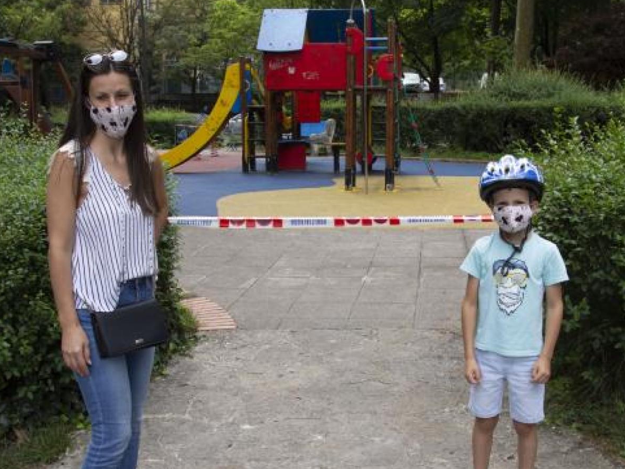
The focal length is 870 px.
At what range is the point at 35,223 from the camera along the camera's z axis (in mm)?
4494

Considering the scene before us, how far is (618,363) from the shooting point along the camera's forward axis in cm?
437

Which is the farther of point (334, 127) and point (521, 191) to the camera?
point (334, 127)

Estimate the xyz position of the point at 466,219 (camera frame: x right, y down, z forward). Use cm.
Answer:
(175, -17, 979)

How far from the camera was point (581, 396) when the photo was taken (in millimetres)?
4517

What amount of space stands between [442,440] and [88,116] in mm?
2332

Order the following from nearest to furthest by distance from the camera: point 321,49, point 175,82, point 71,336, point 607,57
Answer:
point 71,336 < point 321,49 < point 607,57 < point 175,82

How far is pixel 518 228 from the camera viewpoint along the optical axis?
10.7 ft

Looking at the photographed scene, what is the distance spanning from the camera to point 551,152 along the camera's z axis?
6.38m

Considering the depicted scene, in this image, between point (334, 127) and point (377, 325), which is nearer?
point (377, 325)

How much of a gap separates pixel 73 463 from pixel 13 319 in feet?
2.53

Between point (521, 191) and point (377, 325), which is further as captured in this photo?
point (377, 325)

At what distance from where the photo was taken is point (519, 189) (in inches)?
127

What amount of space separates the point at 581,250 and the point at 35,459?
9.31 ft

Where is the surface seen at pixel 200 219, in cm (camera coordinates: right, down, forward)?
(-131, -17, 1034)

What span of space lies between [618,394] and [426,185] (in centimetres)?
1184

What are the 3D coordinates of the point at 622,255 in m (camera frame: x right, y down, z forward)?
(1.48, 0.10, 4.07)

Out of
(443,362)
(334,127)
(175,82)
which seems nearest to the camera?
(443,362)

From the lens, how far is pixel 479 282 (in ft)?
11.1

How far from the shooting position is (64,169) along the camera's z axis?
2921 millimetres

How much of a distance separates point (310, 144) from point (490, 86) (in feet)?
17.2

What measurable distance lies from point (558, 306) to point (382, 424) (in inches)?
57.9

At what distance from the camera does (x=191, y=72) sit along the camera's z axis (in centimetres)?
5253
